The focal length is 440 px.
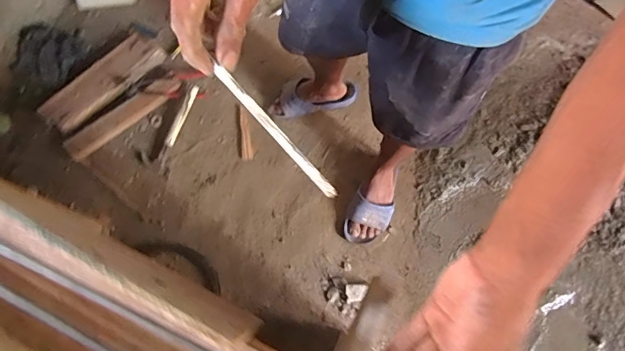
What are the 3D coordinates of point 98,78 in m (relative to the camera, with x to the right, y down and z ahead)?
(-0.674, -0.306, 1.381)

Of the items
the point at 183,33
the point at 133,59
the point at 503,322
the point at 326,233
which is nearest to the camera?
the point at 503,322

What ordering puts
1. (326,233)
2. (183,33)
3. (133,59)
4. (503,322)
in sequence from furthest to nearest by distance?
(133,59)
(326,233)
(183,33)
(503,322)

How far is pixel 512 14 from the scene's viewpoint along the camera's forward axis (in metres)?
0.453

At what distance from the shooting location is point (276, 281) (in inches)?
47.91

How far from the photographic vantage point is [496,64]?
54.4cm

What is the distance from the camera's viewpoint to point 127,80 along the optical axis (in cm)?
138.4

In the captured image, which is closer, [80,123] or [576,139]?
[576,139]

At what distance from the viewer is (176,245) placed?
1267mm

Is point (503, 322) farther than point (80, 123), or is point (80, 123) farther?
point (80, 123)

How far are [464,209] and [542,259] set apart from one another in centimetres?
99.6

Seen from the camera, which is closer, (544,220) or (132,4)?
(544,220)

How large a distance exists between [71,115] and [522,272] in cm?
138.5

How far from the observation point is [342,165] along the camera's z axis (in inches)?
52.14

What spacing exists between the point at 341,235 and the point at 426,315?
89.2 centimetres

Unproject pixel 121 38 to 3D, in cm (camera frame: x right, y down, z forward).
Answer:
(-63.5, -45.5, 145.9)

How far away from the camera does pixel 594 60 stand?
32.9 centimetres

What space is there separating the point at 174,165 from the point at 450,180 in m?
0.824

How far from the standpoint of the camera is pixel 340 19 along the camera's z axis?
2.297 ft

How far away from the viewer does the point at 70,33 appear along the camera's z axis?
1464mm

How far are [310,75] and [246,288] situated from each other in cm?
65.8

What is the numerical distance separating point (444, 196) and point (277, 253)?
506 mm

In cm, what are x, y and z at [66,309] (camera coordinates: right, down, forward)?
(-19.7, 10.8, 35.2)
